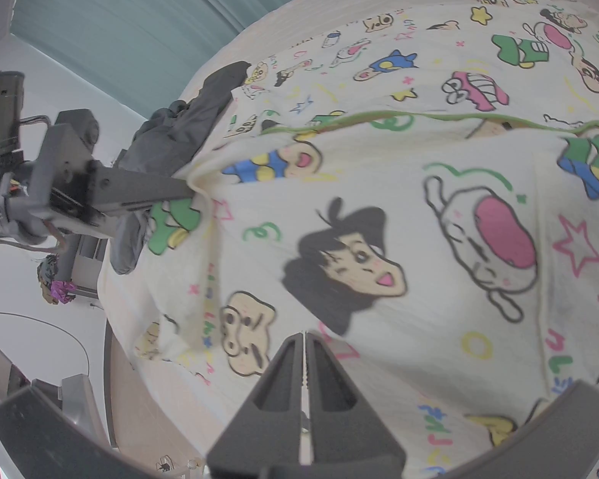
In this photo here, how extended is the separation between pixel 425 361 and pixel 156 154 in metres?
0.40

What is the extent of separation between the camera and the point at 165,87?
1.33 metres

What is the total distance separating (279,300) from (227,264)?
52 mm

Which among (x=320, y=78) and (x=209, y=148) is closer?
(x=320, y=78)

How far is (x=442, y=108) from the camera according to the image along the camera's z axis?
88 mm

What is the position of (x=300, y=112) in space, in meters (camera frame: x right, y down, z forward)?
(0.001, -0.118, 0.164)

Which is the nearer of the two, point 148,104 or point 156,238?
point 156,238

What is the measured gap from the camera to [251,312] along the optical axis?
13.3cm

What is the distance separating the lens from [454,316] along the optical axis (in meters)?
0.07

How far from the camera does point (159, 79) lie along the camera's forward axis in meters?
1.23

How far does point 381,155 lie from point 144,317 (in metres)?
0.34

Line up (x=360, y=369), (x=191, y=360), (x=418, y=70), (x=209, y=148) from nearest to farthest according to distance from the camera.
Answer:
1. (x=360, y=369)
2. (x=418, y=70)
3. (x=191, y=360)
4. (x=209, y=148)

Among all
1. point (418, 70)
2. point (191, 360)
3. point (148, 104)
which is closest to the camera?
point (418, 70)

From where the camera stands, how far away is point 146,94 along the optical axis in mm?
1362

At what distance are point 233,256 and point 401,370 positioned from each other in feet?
0.42

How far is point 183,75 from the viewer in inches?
49.04

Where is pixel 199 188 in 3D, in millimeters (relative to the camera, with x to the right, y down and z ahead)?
(-72, -36, 129)

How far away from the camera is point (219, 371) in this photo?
0.13 m

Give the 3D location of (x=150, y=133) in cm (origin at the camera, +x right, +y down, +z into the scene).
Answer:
(-28.6, -20.0, 29.1)

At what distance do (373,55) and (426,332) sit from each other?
228 millimetres

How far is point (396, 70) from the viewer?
119 mm

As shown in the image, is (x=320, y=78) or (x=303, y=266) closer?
(x=303, y=266)
